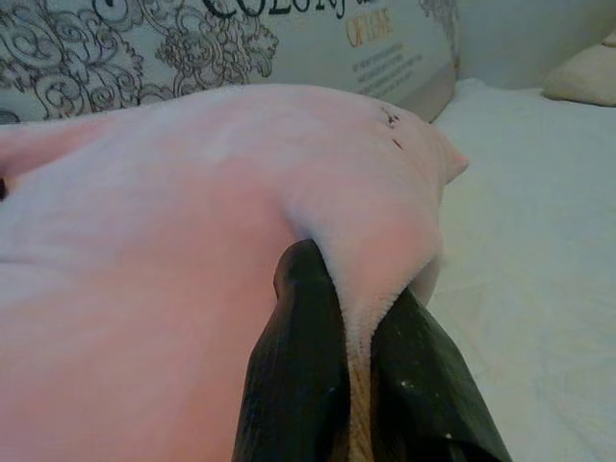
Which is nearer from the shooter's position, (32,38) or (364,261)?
(364,261)

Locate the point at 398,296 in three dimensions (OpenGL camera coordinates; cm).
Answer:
(1.6, -1.2, -6.8)

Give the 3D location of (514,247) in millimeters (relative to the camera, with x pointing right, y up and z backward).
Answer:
(233, -21, -439)

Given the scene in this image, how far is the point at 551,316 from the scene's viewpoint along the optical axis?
0.35 meters

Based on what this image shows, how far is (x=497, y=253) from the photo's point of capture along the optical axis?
43.3 centimetres

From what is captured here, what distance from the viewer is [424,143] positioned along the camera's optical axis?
0.22 metres

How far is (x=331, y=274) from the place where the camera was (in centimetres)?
7.4

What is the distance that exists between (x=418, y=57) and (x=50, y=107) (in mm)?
719

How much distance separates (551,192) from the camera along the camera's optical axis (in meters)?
0.54

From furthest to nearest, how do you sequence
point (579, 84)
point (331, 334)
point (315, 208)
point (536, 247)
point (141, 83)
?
point (579, 84) > point (536, 247) > point (141, 83) > point (315, 208) > point (331, 334)

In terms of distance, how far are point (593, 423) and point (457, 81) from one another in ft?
3.42

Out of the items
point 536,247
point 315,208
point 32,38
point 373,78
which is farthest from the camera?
point 373,78

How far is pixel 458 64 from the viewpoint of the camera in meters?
1.08

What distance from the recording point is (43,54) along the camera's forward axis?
0.859ft

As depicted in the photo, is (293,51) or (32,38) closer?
(32,38)

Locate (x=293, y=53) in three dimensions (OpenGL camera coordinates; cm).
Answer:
(-1.8, 21.3, -47.3)

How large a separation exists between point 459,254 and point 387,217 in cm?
38.3

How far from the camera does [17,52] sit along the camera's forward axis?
250mm

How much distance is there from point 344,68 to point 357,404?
566 millimetres

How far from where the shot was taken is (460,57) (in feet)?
3.57

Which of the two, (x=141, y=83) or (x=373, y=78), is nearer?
(x=141, y=83)

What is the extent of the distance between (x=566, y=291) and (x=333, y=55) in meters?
0.41

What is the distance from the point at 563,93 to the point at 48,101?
986mm
